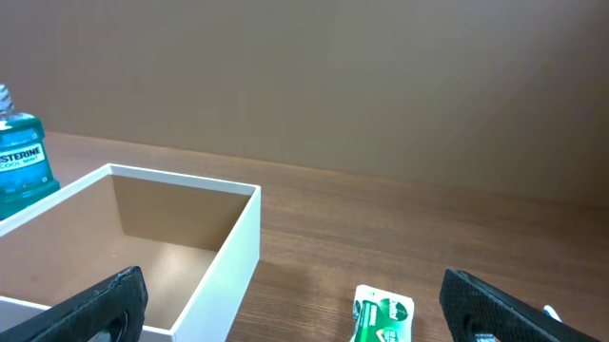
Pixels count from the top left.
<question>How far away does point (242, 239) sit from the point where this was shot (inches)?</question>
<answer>11.4 in</answer>
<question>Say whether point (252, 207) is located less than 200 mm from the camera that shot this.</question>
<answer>no</answer>
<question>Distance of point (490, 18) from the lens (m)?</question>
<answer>0.482 m</answer>
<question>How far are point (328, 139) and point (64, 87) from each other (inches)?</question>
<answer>22.8 in</answer>
